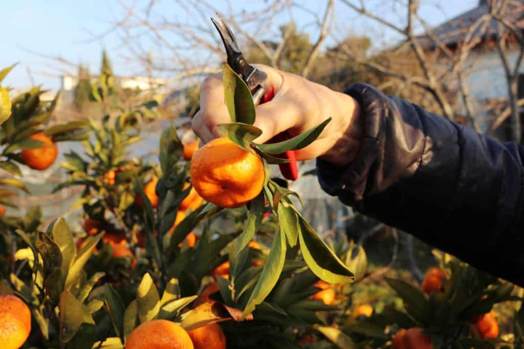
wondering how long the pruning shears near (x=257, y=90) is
175 millimetres.
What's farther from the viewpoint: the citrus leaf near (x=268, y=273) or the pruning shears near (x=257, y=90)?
The pruning shears.
